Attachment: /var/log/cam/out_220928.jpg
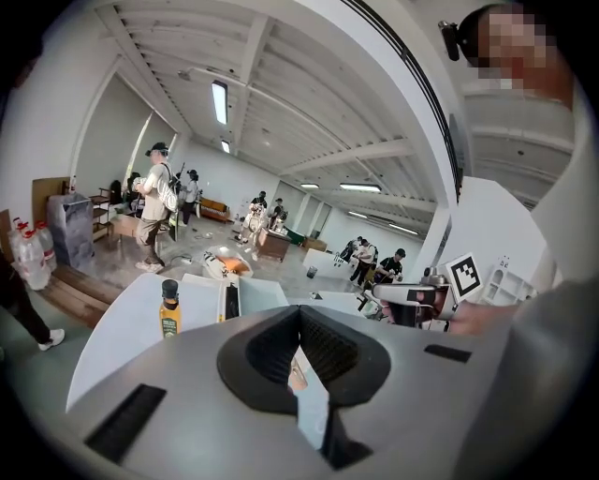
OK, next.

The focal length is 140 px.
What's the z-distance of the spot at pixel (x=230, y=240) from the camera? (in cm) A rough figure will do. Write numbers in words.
three hundred seventy-eight centimetres
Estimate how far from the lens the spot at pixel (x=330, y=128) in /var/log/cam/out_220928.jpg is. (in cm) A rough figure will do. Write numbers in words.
one hundred eighty-nine centimetres
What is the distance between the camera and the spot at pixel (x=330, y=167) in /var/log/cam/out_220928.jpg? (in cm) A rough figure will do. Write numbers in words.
three hundred forty-nine centimetres
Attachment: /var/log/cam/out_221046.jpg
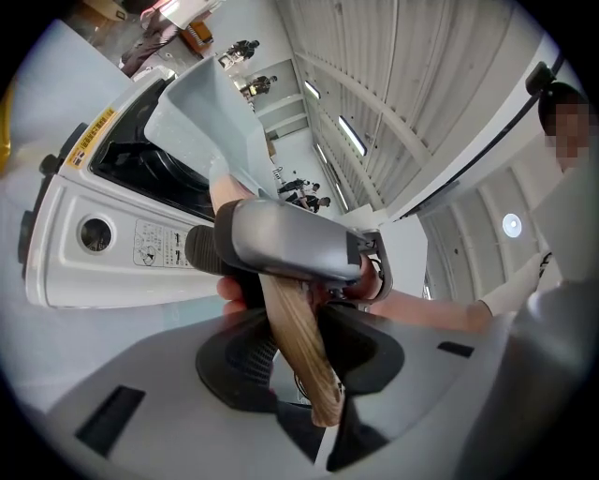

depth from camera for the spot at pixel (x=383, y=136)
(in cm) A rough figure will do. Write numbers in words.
two hundred two centimetres
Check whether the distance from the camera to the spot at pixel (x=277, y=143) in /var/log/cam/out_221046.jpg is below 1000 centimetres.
yes
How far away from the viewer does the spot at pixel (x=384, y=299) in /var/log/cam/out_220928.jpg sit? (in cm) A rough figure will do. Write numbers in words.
twenty centimetres
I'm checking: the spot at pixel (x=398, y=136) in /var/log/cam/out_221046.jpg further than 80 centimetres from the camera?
yes
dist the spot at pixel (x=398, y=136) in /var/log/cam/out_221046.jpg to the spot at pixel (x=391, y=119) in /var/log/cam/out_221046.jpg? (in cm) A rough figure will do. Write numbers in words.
twenty-seven centimetres
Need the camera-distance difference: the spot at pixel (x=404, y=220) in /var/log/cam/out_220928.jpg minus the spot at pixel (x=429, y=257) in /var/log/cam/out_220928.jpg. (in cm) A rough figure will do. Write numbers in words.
two hundred twenty-two centimetres
